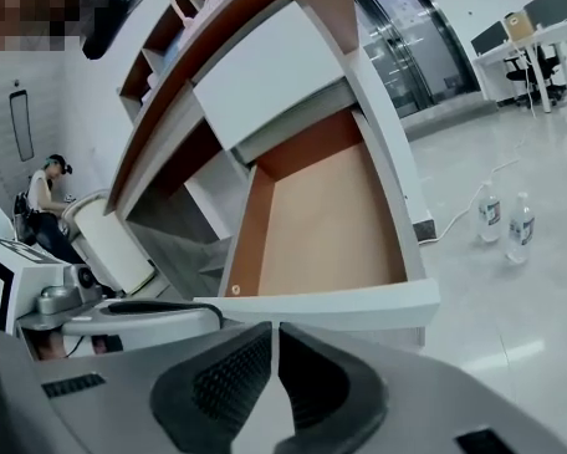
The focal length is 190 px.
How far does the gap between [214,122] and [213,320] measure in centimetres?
27.7

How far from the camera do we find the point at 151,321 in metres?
0.095

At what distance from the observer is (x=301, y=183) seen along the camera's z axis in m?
0.306

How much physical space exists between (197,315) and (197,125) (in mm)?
320

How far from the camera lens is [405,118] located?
2.328 metres

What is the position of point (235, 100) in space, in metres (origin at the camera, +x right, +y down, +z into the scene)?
(-0.067, -0.182, 0.236)

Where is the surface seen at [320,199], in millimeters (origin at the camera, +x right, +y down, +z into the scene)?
(53, -39, 266)

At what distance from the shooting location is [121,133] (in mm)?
908

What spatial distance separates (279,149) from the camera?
296 millimetres

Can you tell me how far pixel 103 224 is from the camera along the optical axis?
1.037 meters

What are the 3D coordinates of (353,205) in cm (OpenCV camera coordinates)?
(8.8, -2.7, 22.8)

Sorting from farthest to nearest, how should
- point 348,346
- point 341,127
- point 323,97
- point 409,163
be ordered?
point 409,163, point 341,127, point 323,97, point 348,346

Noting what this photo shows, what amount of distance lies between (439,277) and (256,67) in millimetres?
713

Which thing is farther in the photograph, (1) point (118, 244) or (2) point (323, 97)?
(1) point (118, 244)

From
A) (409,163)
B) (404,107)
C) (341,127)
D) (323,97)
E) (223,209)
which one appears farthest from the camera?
(404,107)

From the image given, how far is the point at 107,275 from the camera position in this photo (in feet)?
3.511

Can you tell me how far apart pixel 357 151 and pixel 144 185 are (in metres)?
0.527

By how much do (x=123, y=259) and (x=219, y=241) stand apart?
880 mm

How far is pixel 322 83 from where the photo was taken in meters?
0.193

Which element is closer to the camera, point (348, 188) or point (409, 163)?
point (348, 188)

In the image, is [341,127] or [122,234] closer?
[341,127]

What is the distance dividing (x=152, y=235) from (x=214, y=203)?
0.343 meters

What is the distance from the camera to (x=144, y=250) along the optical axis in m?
0.636
